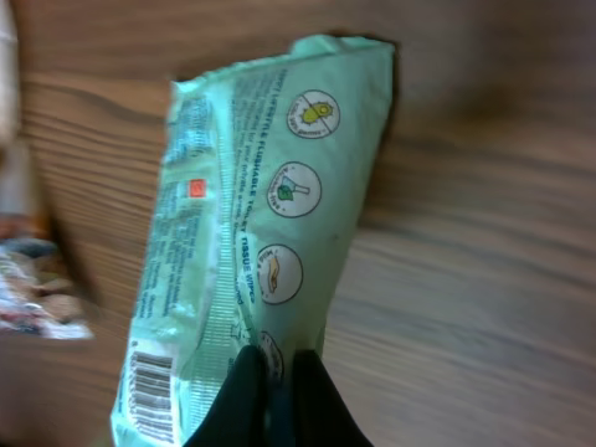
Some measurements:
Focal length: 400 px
Guess how far pixel [70, 132] is from the lens. (in inches) Round it. Leave out the unit.
7
Estimate the camera's range to pixel [98, 56]. (in inches) Round it. Leave out the unit.
6
In this image, which is closer: pixel [513, 196] or pixel [494, 329]?
pixel [513, 196]
How far from the camera would you say pixel [312, 277] is? (in inches) Round it. Leave out the unit.
4
Estimate how far pixel [494, 329] lies from pixel [98, 56] in the physical scene. (in inches) Round it. Leave out the unit.
7
Range to pixel [278, 224]? (in inches) Round it. Leave out the unit.
4
